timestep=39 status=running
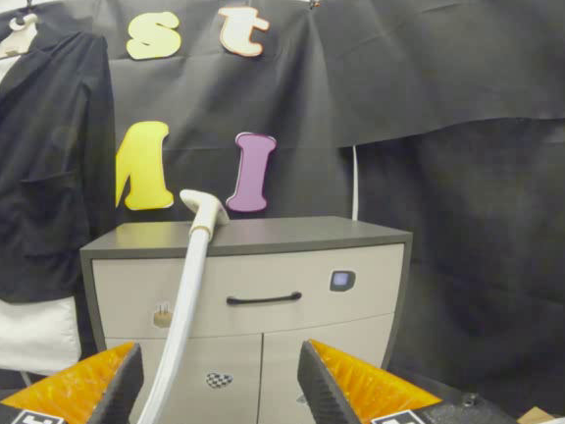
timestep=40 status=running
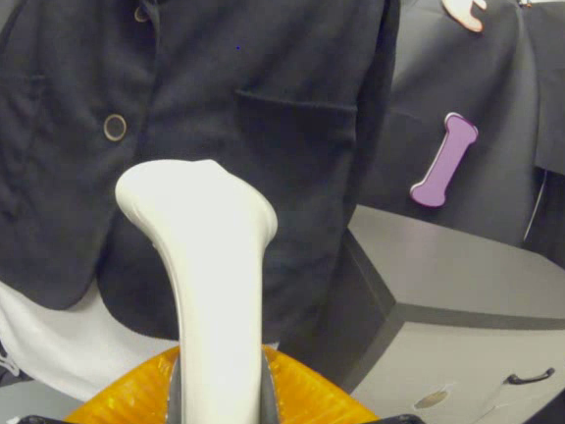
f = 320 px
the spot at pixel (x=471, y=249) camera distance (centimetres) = 39.3
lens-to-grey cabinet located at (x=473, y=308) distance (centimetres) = 19.7
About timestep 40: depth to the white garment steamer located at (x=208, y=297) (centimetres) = 12.2
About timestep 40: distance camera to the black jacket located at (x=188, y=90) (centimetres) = 21.8
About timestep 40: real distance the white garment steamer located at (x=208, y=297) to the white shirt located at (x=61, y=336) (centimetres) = 24.8
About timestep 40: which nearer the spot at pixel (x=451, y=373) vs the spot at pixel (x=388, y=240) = spot at pixel (x=451, y=373)
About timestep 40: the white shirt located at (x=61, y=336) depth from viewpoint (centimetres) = 24.4
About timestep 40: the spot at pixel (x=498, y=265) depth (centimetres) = 35.3
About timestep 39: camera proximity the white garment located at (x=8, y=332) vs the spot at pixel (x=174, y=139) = white garment located at (x=8, y=332)
